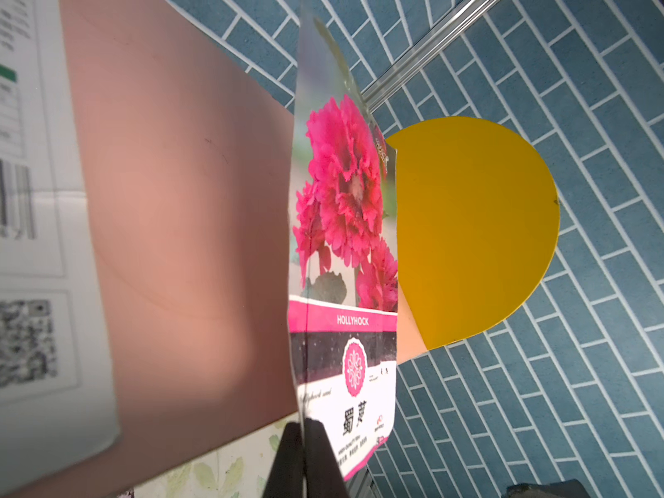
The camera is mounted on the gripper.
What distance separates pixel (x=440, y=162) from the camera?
27.9 cm
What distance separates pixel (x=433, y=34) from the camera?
58.1 cm
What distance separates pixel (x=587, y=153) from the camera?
53.0 cm
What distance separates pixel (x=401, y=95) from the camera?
64.4 cm
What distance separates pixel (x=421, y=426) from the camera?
68.1 cm
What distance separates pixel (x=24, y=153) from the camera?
6.1 cm
